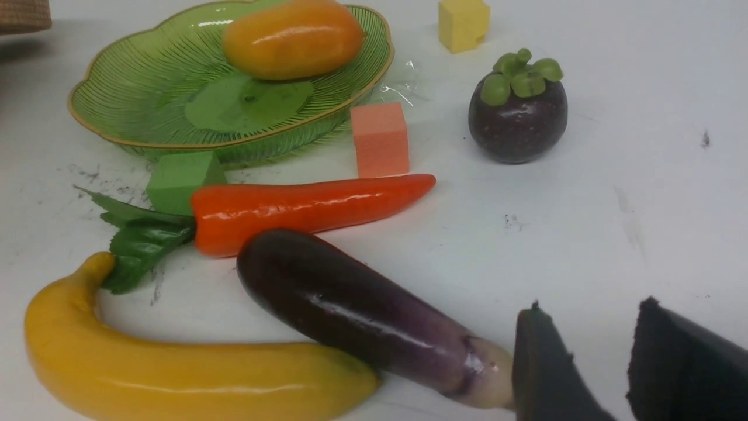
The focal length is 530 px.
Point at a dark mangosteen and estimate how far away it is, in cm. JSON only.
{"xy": [519, 123], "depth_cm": 32.7}
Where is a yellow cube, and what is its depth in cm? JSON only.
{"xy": [463, 24], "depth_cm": 46.5}
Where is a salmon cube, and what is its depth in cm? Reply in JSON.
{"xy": [381, 141], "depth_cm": 34.0}
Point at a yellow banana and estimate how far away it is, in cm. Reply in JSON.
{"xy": [193, 375], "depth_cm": 22.1}
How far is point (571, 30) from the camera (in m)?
0.49
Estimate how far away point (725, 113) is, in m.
0.38
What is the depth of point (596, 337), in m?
0.26
